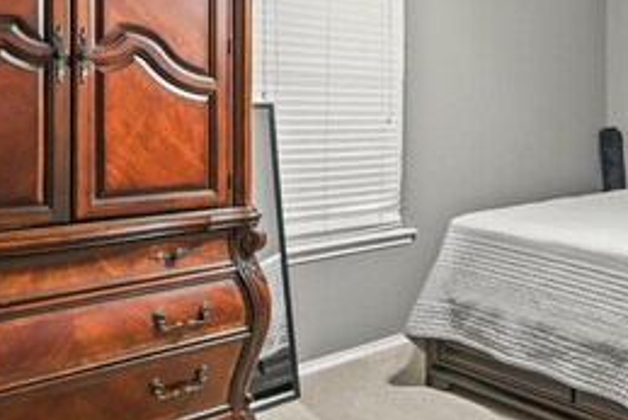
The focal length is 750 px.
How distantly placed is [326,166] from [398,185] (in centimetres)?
47

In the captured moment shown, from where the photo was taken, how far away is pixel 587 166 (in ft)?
16.1

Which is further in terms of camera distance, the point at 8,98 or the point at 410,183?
the point at 410,183

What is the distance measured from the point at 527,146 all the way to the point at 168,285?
2.65 metres

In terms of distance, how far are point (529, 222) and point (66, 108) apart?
1831 mm

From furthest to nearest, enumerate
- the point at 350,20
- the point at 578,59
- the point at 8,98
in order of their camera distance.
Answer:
the point at 578,59, the point at 350,20, the point at 8,98

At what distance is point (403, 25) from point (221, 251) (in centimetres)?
171

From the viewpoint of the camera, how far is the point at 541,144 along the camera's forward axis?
461 cm

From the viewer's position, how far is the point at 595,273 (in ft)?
8.71

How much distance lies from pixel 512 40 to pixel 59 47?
9.25 feet

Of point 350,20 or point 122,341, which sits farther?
point 350,20

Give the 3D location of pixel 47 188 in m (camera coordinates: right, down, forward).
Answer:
(-0.75, -0.08, 2.43)

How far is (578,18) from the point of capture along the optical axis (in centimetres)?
472

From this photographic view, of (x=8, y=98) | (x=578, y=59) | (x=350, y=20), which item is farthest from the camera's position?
(x=578, y=59)

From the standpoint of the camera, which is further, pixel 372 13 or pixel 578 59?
pixel 578 59

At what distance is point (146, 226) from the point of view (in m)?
2.57

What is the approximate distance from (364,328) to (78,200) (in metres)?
1.89

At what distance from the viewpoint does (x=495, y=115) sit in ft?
14.3

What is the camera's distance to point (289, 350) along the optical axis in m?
3.46

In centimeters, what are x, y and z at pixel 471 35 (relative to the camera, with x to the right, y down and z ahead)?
(90, -100, 417)

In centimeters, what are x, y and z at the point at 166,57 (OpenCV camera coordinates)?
(-46, -51, 257)

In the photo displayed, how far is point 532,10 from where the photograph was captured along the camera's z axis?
4441 millimetres

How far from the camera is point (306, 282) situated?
372 cm
